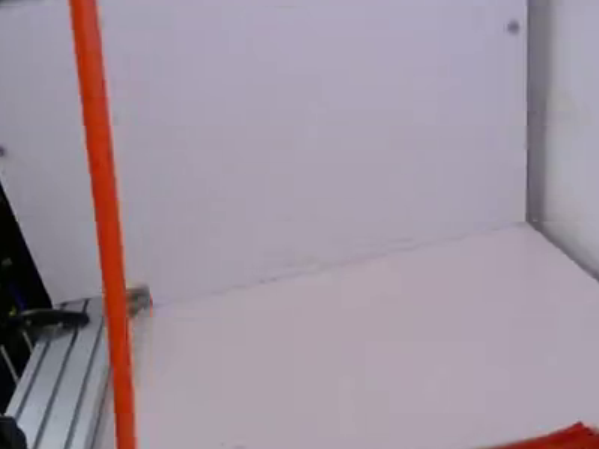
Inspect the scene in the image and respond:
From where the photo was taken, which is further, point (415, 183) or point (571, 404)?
point (415, 183)

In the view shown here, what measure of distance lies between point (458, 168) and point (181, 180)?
41.5 centimetres

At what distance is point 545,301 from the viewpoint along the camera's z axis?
778 mm

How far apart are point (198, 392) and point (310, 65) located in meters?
0.461

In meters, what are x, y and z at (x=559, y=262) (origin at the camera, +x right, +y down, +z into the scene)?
(0.364, 0.055, 0.858)

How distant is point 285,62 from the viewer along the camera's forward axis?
2.675 ft

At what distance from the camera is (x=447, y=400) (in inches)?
25.29

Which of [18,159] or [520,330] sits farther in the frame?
[18,159]

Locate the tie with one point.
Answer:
[99,210]

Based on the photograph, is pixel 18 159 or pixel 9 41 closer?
pixel 9 41

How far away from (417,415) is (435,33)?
1.669 ft

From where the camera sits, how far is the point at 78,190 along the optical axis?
0.839m

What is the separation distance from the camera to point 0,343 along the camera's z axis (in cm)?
175.9

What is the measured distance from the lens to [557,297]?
78.4 cm

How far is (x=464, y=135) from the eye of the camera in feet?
2.949

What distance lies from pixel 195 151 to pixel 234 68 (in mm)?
128

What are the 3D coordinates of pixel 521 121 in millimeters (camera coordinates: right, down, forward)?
(324, -148, 906)

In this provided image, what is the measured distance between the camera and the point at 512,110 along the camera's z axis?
2.940ft
